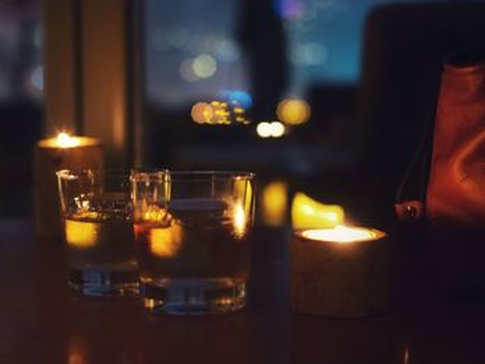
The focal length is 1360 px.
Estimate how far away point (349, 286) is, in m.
0.898
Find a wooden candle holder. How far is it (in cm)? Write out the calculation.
Location: (340, 275)
Endpoints: (291, 275), (388, 276)
Span in the image = sqrt((388 - 291)**2 + (276 - 275)**2) = 97 px
Physical span ~ 6.4 cm
Distance = focal length * physical span / span in the image = 1360 * 6.4 / 97 = 89.7 cm
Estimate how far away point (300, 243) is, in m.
0.913
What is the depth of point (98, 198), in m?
1.011
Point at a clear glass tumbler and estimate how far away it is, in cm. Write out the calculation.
Location: (193, 239)
Endpoints: (190, 172), (195, 314)
Span in the image = sqrt((195 - 190)**2 + (314 - 172)**2) = 142 px
Physical span ~ 9.5 cm
Distance = focal length * physical span / span in the image = 1360 * 9.5 / 142 = 91.0 cm
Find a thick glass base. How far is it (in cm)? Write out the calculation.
Location: (193, 296)
Endpoints: (141, 294), (244, 296)
Span in the image = sqrt((244 - 141)**2 + (296 - 294)**2) = 103 px
Physical span ~ 6.9 cm
Distance = focal length * physical span / span in the image = 1360 * 6.9 / 103 = 91.1 cm
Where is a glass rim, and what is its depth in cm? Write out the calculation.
Location: (195, 175)
Endpoints: (131, 176), (254, 175)
Span in the image = sqrt((254 - 131)**2 + (176 - 175)**2) = 123 px
Physical span ~ 8.4 cm
Distance = focal length * physical span / span in the image = 1360 * 8.4 / 123 = 92.9 cm
